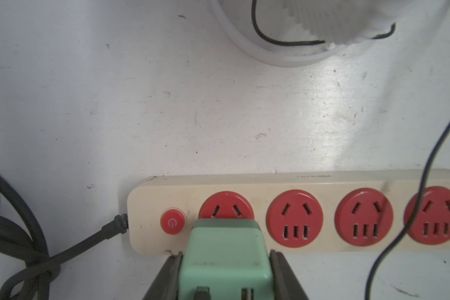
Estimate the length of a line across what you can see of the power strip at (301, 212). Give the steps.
True size: about 18.2 cm
Endpoints: (128, 217), (405, 210)
Size in the image = sqrt((405 - 128)^2 + (217 - 210)^2) = 277 px
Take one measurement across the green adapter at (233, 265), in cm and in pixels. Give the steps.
True size: about 3.6 cm
Endpoints: (180, 265), (270, 265)
Size in the image = 270 - 180 = 90 px
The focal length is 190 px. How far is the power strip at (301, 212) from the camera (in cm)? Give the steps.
Distance = focal length * true size / size in the image = 190 * 18.2 / 277 = 12.5 cm
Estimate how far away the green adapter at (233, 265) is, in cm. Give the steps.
Distance = focal length * true size / size in the image = 190 * 3.6 / 90 = 7.6 cm
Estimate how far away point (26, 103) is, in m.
0.149
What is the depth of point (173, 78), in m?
0.145
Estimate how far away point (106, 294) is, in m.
0.170
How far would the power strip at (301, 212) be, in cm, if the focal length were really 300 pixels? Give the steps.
Distance = focal length * true size / size in the image = 300 * 18.2 / 277 = 19.7 cm
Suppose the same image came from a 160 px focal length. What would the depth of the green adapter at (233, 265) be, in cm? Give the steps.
Distance = focal length * true size / size in the image = 160 * 3.6 / 90 = 6.4 cm
